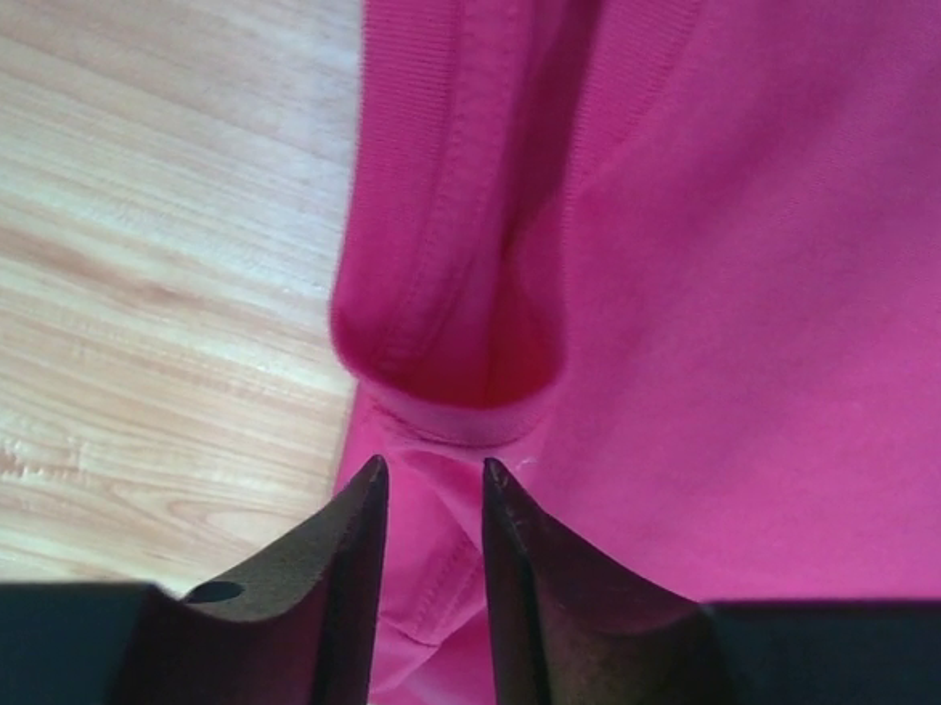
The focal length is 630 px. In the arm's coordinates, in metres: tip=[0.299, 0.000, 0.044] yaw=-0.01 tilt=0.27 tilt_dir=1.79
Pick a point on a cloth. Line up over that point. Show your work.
Cloth: pixel (639, 273)
Where the gripper would land: (440, 412)
Error right in the picture ~ 0.048 m
Error up in the picture ~ 0.039 m
Picture right, in the arm's axes = (cos(yaw), sin(yaw)) = (cos(-0.01), sin(-0.01)) = (1.000, -0.010)
Picture up, in the arm's axes = (-sin(yaw), cos(yaw)) = (0.010, 1.000)
Move = error right * picture right + error up * picture up = 0.048 * (1.000, -0.010) + 0.039 * (0.010, 1.000) = (0.048, 0.039) m
New position = tip + move = (0.299, 0.000) + (0.048, 0.039) = (0.347, 0.039) m
Length of the move = sqrt(0.048**2 + 0.039**2) = 0.062 m
Lined up before the move (within 0.02 m)? 0.062 >= 0.02, so no
